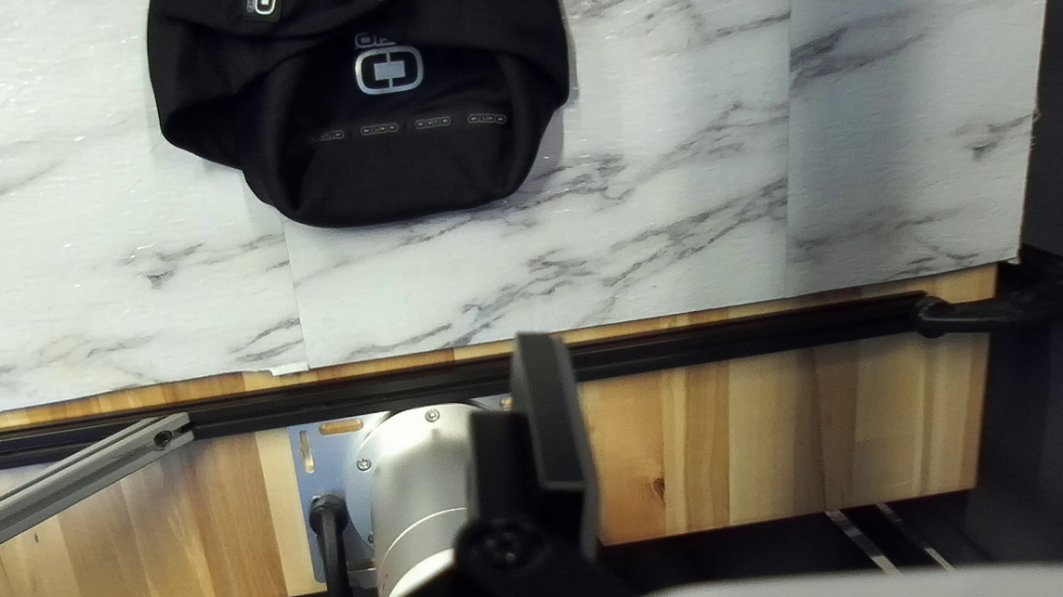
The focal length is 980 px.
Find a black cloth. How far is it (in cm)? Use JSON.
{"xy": [352, 33], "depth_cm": 51.5}
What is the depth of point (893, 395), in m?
0.66
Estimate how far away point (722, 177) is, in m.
0.59
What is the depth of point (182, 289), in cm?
58.4
